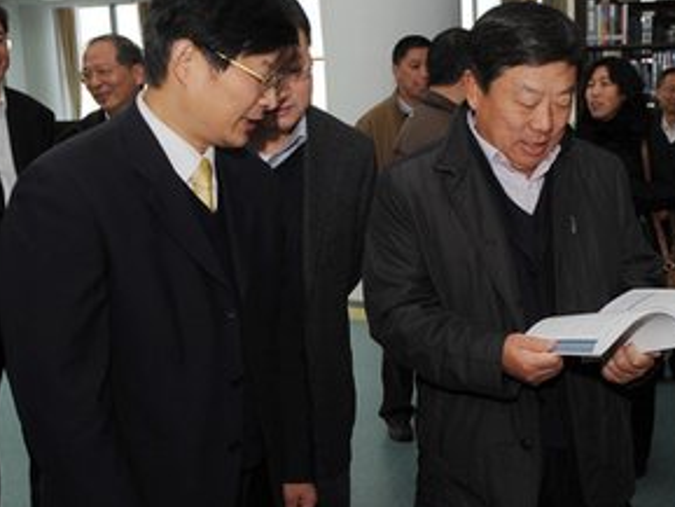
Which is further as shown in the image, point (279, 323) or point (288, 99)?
point (288, 99)

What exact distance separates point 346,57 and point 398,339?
4.73 metres

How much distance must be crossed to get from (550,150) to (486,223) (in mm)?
187

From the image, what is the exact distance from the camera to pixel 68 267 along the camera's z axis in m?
1.62

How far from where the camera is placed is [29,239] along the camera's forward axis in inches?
64.5

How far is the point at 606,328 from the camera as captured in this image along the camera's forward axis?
165 centimetres

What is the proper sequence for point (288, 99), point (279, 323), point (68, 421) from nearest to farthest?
1. point (68, 421)
2. point (279, 323)
3. point (288, 99)

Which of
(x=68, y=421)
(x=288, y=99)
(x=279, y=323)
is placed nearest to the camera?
(x=68, y=421)

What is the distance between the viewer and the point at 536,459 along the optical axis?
1975 mm

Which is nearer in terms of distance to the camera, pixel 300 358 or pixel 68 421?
pixel 68 421

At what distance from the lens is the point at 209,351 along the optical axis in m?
1.72

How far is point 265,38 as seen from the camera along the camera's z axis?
5.40ft

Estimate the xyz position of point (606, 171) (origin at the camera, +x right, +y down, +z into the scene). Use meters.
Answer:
(0.54, -0.16, 2.13)

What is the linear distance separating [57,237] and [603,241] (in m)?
1.03

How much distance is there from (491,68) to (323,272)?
2.24ft

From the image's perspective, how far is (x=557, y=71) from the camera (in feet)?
6.27

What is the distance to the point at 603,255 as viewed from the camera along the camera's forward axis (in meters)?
2.09

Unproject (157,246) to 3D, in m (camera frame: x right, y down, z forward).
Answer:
(-0.27, -0.01, 1.70)

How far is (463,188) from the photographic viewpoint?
204cm

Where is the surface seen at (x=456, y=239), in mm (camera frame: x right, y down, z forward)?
(228, -27, 2047)

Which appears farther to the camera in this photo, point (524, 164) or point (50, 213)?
point (524, 164)

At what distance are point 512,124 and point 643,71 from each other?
214 inches

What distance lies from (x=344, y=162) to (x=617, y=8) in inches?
205
